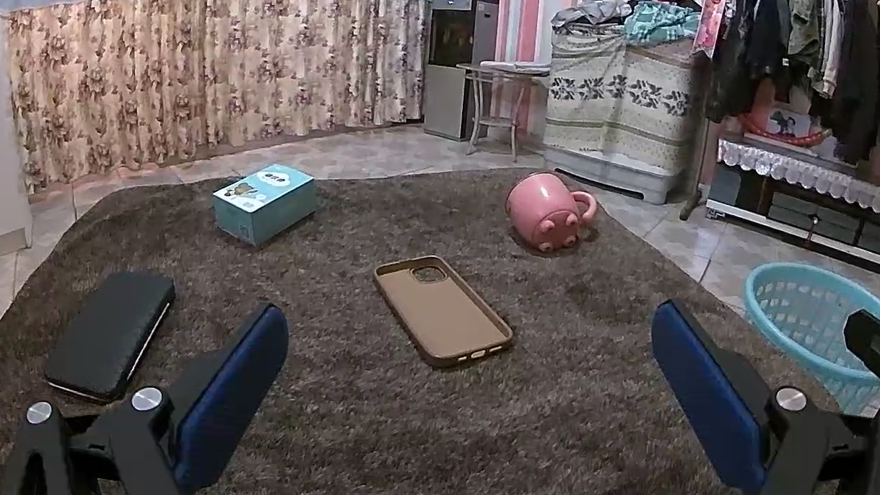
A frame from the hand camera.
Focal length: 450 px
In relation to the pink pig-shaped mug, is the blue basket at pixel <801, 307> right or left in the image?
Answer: Right.
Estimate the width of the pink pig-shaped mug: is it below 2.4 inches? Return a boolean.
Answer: False
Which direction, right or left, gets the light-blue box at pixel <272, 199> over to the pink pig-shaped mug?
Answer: Right.
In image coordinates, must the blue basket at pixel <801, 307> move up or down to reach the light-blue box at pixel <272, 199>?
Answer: Up.
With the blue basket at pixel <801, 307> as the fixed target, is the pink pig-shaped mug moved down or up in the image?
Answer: Down.
